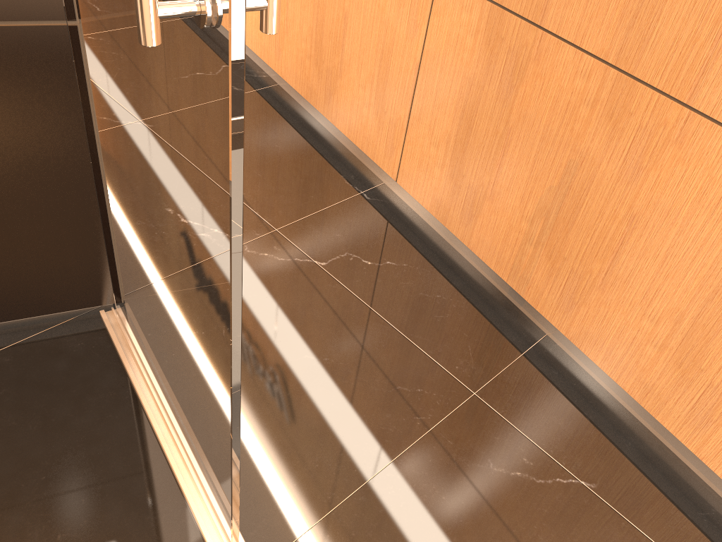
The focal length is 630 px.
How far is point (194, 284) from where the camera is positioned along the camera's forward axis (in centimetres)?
109

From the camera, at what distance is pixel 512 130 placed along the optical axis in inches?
78.6

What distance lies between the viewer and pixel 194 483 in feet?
5.26

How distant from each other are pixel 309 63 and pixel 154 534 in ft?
7.14

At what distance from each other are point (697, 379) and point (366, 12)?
177cm

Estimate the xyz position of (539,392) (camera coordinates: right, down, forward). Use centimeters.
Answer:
(57, 39, 200)

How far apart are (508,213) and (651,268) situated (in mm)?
535

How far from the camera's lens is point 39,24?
4.53 ft

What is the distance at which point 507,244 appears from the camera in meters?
2.16

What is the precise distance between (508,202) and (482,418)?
721mm

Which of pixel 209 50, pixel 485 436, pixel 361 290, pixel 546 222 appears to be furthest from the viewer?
pixel 361 290

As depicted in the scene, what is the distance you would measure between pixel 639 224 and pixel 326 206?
4.20 feet

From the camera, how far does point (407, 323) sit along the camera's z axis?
7.06 feet

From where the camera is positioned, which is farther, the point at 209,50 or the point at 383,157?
the point at 383,157

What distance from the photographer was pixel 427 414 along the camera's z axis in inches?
73.8

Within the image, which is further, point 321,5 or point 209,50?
point 321,5

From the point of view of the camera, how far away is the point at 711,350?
1.63m

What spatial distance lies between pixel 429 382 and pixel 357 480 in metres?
0.42

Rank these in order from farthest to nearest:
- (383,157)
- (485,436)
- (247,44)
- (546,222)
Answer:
(247,44), (383,157), (546,222), (485,436)

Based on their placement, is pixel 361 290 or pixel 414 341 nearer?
pixel 414 341

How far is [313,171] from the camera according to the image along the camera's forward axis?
110 inches

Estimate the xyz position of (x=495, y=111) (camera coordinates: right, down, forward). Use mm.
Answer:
(438, -520, 2038)

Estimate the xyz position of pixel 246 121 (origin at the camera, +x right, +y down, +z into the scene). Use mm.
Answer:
(-557, -725, 3040)
